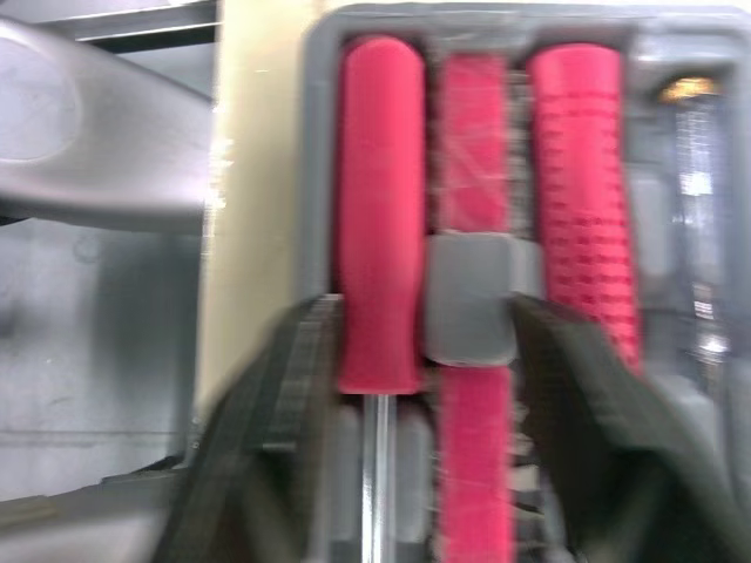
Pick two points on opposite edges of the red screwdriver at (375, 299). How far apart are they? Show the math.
Real span ≈ 1.7 cm
Edges: (344, 299), (418, 299)
Apparent span = 418 - 344 = 74 px
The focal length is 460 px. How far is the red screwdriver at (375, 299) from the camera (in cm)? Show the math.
Distance from the camera = focal length × real span / apparent span = 460 × 1.7 / 74 = 10.6 cm
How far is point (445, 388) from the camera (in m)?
0.107
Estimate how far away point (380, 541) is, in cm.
10.6
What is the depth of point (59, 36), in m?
0.215
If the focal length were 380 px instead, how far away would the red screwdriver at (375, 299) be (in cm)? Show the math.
Distance from the camera = focal length × real span / apparent span = 380 × 1.7 / 74 = 8.7 cm
